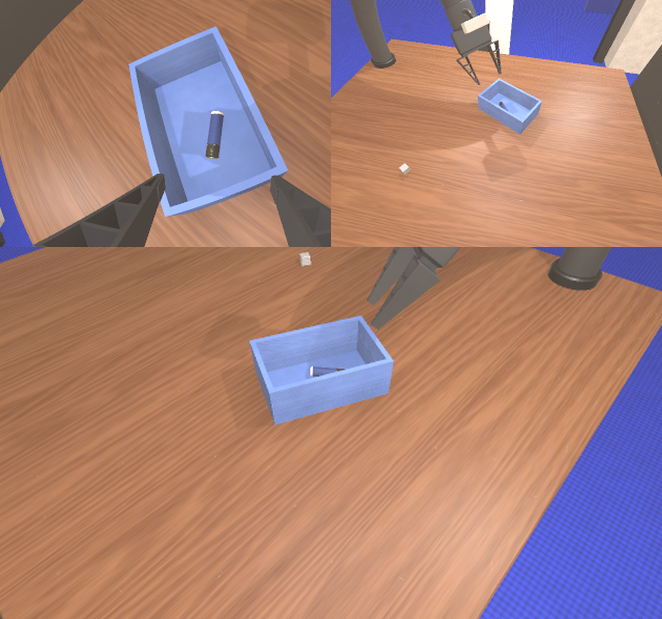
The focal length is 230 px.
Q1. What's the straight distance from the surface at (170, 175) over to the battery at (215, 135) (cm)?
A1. 6cm

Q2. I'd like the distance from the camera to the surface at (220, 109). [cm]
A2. 26cm

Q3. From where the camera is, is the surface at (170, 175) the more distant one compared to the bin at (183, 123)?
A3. No

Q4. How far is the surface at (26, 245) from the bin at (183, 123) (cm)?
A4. 160cm

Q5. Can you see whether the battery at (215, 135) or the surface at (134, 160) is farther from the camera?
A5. The surface at (134, 160)

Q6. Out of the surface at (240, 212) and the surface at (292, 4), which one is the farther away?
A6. The surface at (292, 4)

